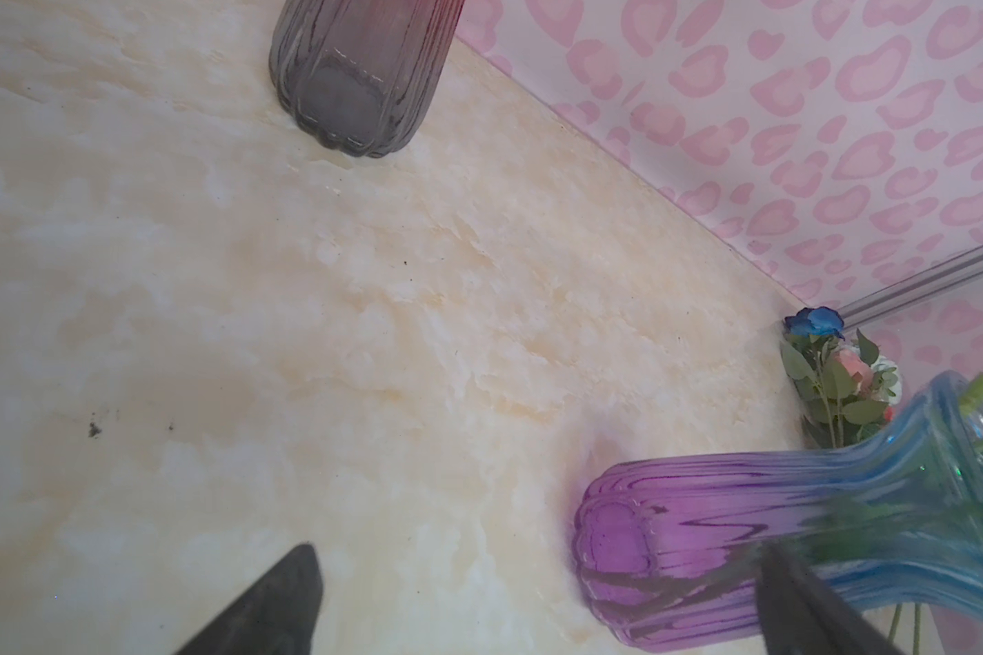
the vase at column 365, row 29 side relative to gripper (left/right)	Left
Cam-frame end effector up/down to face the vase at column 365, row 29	Up
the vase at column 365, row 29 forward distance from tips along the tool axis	247mm
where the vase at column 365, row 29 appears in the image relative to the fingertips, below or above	Above
